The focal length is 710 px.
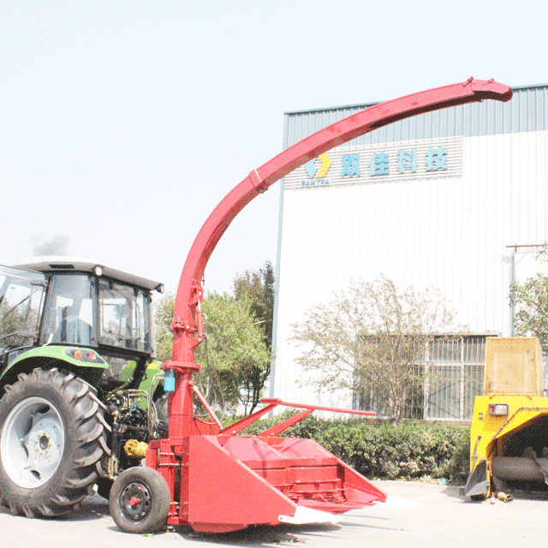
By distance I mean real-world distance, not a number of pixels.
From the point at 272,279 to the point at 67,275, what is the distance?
20675 millimetres

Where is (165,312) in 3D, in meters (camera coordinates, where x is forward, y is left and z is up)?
(25.52, 3.87, -1.36)

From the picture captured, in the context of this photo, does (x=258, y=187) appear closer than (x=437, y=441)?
Yes

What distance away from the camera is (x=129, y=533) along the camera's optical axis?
6453 mm

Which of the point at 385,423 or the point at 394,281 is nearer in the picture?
the point at 385,423

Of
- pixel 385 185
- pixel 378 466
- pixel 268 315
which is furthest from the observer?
pixel 268 315

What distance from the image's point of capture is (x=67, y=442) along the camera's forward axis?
687 cm

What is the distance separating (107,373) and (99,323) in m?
0.59

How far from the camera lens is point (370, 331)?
1520 centimetres

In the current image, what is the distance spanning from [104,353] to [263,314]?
19.1 metres

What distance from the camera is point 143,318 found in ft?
28.3

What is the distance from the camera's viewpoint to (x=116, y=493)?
6.62 meters

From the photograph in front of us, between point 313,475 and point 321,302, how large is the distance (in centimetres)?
1144

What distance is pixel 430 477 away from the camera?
12203 mm

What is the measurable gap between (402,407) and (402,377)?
0.94 metres

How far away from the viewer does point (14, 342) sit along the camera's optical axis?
7.92 m

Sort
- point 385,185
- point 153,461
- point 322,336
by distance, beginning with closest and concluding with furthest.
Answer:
point 153,461 → point 322,336 → point 385,185

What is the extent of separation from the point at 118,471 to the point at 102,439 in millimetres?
796

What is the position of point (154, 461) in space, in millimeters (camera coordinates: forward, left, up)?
(6766, 1131, -1771)

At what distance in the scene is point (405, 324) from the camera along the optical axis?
14789 millimetres

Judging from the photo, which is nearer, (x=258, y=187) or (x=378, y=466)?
(x=258, y=187)

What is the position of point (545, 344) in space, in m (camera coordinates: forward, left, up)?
(14.60, -5.56, -1.44)

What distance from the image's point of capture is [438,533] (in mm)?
7109
